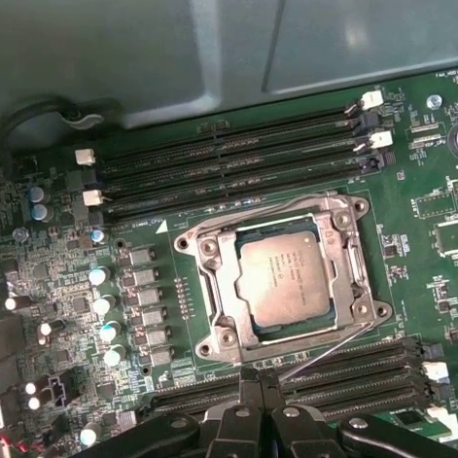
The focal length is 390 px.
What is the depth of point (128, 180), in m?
0.20
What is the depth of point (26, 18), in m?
0.11
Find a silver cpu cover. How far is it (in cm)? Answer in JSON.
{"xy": [276, 280], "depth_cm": 19.2}
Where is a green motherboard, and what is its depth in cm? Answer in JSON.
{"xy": [451, 229], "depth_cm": 20.3}
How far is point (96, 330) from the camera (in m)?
0.20
